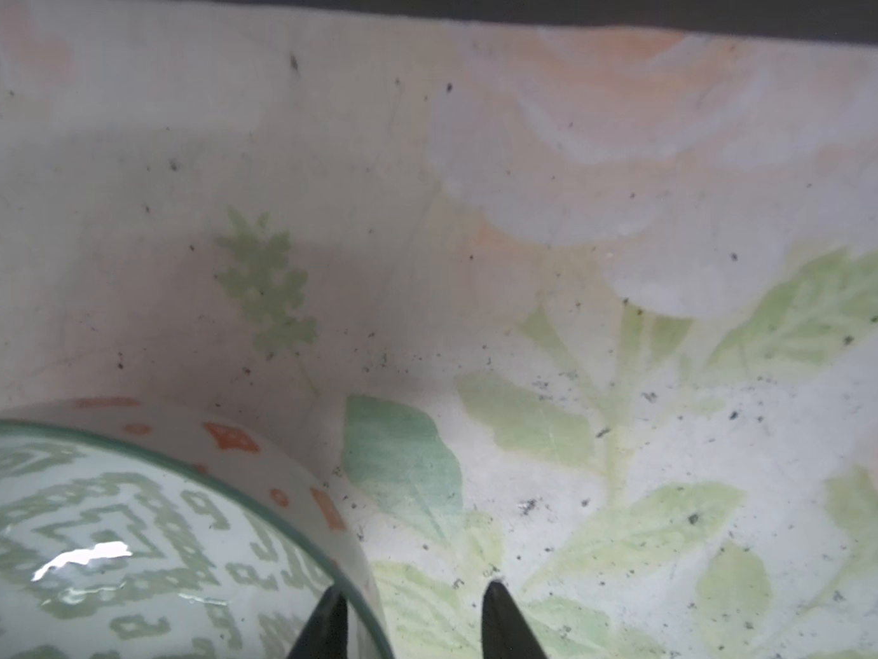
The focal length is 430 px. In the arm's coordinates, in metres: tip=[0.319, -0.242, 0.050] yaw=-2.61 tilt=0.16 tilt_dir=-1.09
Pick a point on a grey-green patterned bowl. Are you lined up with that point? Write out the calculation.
Grey-green patterned bowl: pixel (69, 600)
Where the gripper would land: (411, 505)
Gap right in the image: about -0.097 m
Gap up in the image: about -0.019 m
Image right, in the arm's axes = (cos(yaw), sin(yaw)) = (cos(-2.61), sin(-2.61)) = (-0.862, -0.507)
Image up, in the arm's axes = (-sin(yaw), cos(yaw)) = (0.507, -0.862)
Move = gap right * image right + gap up * image up = -0.097 * (-0.862, -0.507) + (-0.019) * (0.507, -0.862) = (0.074, 0.066) m
Target = tip + move = (0.319, -0.242) + (0.074, 0.066) = (0.393, -0.176) m
Distance to move = sqrt(0.074^2 + 0.066^2) = 0.099 m
Lined up (within 0.02 m)? 0.099 >= 0.02, so no
